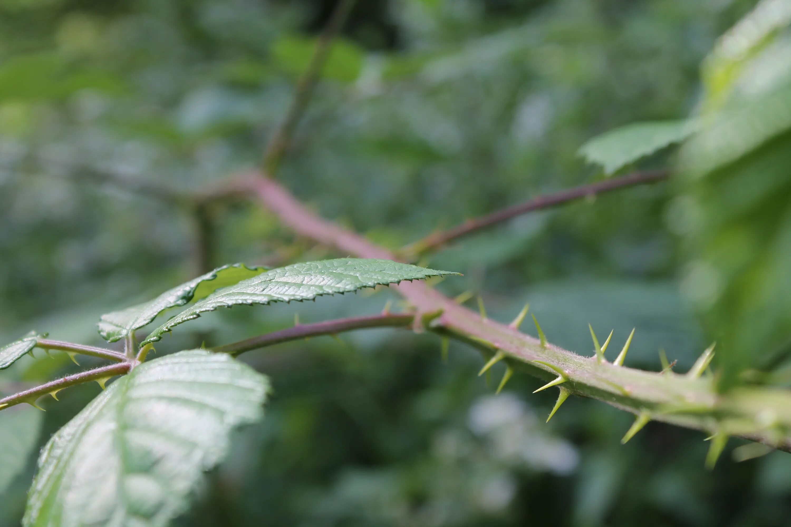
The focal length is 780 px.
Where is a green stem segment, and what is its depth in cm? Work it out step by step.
Position in the image: (316, 330)
Edge pixels: (212, 349), (413, 314)
Apparent size = sqrt((413 - 212)**2 + (349 - 314)**2) = 204 px
Physical size ~ 4.7 cm
Distance from the camera = focal length * physical size / apparent size = 780 * 4.7 / 204 = 18.0 cm
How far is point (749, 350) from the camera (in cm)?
10.7
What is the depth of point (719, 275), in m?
0.105
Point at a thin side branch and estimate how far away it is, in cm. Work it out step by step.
Position in the image: (530, 208)
Edge pixels: (402, 250), (665, 170)
Apparent size = sqrt((665 - 402)**2 + (250 - 170)**2) = 275 px
Physical size ~ 8.8 cm
Distance from the camera = focal length * physical size / apparent size = 780 * 8.8 / 275 = 25.0 cm
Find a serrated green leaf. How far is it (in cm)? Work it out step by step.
Position in the image: (300, 284)
Edge pixels: (144, 341), (452, 272)
Apparent size = sqrt((452 - 144)**2 + (341 - 272)**2) = 316 px
Physical size ~ 6.6 cm
Distance from the camera = focal length * physical size / apparent size = 780 * 6.6 / 316 = 16.3 cm
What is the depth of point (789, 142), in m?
0.105
